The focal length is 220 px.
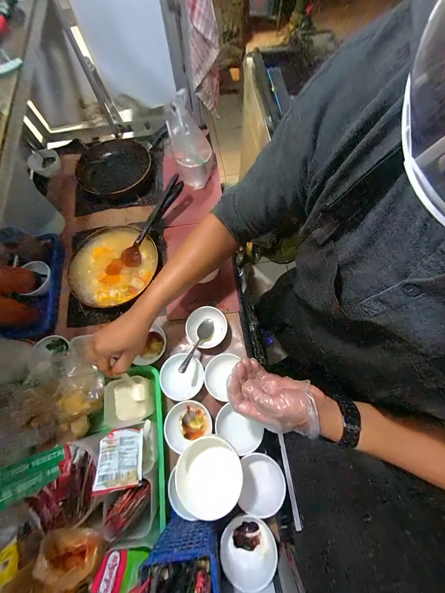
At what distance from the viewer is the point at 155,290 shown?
0.41 metres

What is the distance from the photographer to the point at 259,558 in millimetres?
384

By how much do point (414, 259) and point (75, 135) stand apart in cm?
112.7

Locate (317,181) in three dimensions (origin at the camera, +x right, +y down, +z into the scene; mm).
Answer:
(100, -121, 234)

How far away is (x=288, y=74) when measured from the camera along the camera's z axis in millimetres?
1058

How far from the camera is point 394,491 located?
0.42m

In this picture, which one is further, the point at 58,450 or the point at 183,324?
the point at 183,324

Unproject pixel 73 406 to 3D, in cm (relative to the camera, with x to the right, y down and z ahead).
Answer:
(-27.3, 20.0, 40.7)

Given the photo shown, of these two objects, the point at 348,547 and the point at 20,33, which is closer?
the point at 348,547

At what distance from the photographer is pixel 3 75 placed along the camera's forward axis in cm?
36.7

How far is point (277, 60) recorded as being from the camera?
3.320ft

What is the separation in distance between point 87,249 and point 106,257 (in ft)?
0.19

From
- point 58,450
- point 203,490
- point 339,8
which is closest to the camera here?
point 58,450

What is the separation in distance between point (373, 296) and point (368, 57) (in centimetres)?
19.8

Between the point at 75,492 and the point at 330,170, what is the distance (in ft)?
1.94

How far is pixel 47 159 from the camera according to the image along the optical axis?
2.491ft

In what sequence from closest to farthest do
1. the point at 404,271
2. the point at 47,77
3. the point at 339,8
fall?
the point at 404,271, the point at 47,77, the point at 339,8

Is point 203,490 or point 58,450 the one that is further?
point 203,490

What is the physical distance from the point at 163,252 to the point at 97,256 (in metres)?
0.18

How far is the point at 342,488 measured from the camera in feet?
1.52

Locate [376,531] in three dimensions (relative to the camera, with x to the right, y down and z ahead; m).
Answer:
(0.267, 0.407, 0.385)

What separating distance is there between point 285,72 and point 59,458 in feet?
5.14

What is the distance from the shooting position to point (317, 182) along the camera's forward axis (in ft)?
0.77
